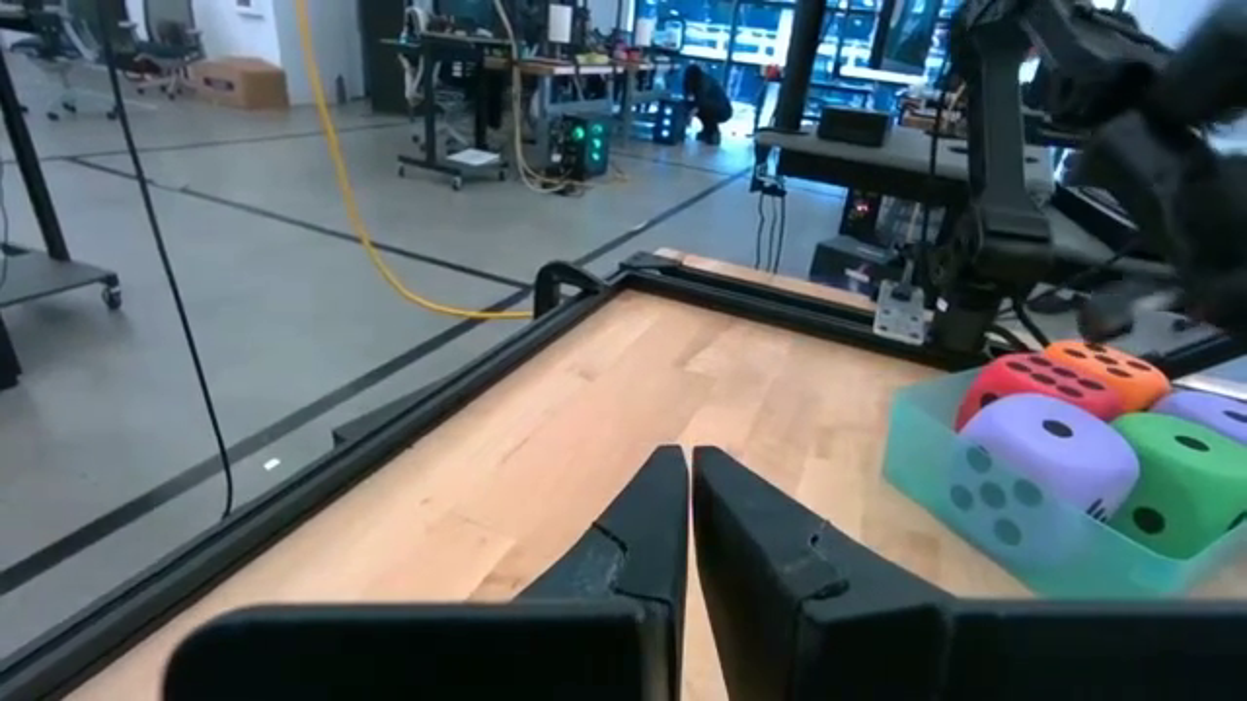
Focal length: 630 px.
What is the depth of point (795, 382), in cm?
57.8
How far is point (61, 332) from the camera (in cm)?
206.6
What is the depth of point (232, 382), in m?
1.891
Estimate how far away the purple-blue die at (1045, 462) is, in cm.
38.5
